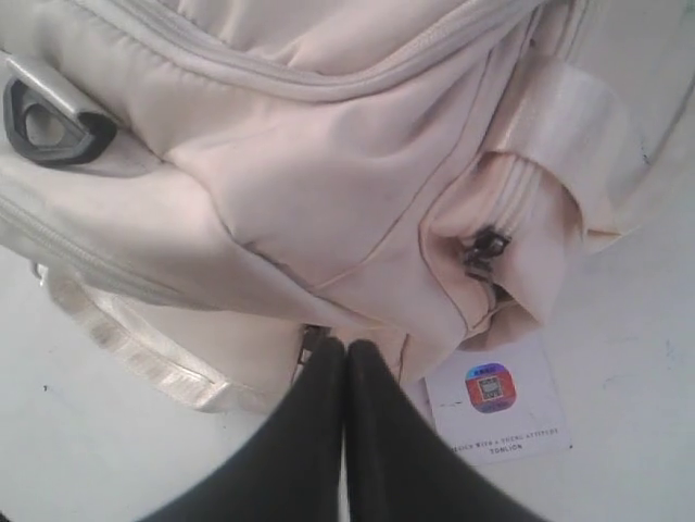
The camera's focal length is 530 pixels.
Compared with the point at (596, 336), is the point at (352, 421) farther from the camera?
Options: Yes | No
Answer:
No
What distance is the point at (668, 480) from the camera at?
Options: 263 mm | 726 mm | 437 mm | 159 mm
Answer:
263 mm
Estimate the distance from the camera to the point at (267, 461).
Options: 71 mm | 151 mm
Answer:
71 mm
The point at (538, 289) is how far from the camera?
Options: 200 mm | 307 mm
Answer:
200 mm
What depth does the camera see the point at (556, 443) at?
Options: 152 mm | 279 mm | 83 mm
Answer:
279 mm
Check whether the distance from the camera to the point at (597, 236) is below 700 mm.
Options: No | Yes
Answer:
Yes
